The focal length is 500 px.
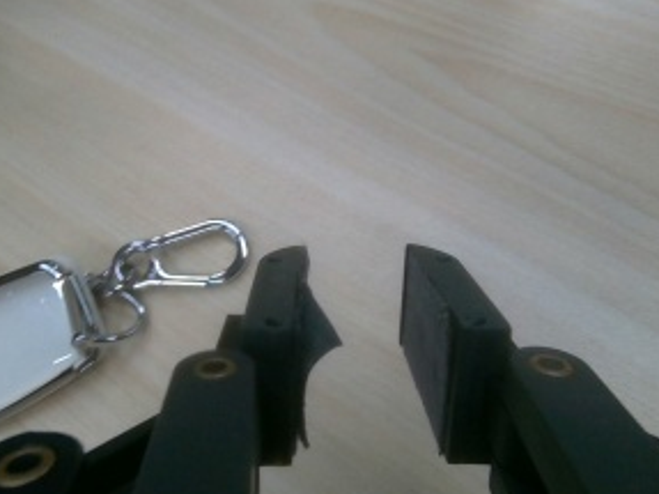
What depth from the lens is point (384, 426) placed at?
14.4 centimetres

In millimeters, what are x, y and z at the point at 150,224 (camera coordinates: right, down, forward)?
(-65, -8, 177)

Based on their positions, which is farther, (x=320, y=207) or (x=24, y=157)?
(x=24, y=157)

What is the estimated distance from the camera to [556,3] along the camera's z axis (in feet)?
0.595

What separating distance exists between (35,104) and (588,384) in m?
0.223

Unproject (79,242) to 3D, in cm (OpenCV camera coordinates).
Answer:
(-9.2, -0.2, 17.9)

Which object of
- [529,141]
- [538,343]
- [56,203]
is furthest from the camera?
[56,203]

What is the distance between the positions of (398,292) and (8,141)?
0.170 m

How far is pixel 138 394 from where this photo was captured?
15.8cm

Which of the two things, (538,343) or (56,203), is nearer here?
(538,343)

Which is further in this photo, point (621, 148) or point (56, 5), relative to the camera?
point (56, 5)

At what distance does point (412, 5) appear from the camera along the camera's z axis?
19.0cm

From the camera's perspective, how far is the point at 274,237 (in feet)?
0.552

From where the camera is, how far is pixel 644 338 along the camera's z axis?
0.141 metres

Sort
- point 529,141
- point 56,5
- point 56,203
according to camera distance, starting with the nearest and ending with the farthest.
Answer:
point 529,141, point 56,203, point 56,5

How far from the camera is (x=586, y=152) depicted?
6.37 inches

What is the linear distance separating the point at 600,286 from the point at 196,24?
178 millimetres

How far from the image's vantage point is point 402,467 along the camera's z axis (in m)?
0.140

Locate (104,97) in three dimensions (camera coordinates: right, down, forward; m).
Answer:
(-0.091, -0.061, 0.199)

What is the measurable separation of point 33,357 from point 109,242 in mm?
46

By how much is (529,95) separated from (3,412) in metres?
0.199

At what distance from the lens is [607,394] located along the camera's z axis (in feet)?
0.208
